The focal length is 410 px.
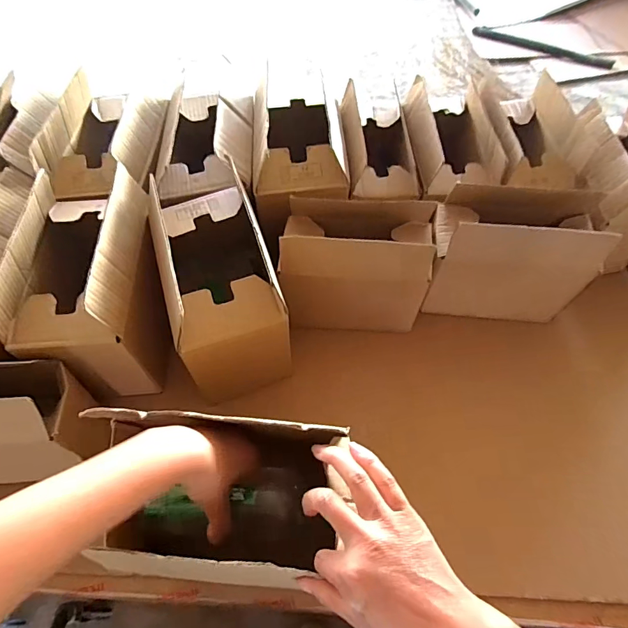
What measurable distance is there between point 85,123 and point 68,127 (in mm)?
38

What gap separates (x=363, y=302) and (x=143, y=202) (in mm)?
323

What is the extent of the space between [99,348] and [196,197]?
0.800 ft

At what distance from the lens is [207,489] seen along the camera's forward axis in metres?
0.310

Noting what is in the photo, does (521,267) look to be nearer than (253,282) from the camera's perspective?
No

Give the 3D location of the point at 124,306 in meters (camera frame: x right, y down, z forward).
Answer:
(-0.222, -0.007, 0.473)

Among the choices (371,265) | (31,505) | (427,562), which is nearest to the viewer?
(31,505)

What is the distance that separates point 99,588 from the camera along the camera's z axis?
1.460ft

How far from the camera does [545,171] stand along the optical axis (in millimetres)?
619

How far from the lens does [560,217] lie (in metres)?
0.583

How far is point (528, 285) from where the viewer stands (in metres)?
0.621

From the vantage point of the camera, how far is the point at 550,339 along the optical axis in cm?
66.3

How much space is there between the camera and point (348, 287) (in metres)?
0.554

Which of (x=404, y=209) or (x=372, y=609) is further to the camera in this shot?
(x=404, y=209)

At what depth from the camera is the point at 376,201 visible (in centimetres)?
55.8

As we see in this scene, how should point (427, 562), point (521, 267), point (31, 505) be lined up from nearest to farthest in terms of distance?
point (31, 505) → point (427, 562) → point (521, 267)

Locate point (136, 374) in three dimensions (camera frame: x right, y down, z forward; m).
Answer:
(-0.237, 0.082, 0.533)

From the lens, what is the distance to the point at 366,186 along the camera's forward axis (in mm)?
624

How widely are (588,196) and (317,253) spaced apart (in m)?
0.348

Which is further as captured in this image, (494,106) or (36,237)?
(494,106)

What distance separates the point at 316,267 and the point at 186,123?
1.059ft

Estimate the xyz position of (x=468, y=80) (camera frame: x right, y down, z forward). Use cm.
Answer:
(77.1, -117.4, 225.5)

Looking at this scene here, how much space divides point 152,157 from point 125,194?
0.121 metres
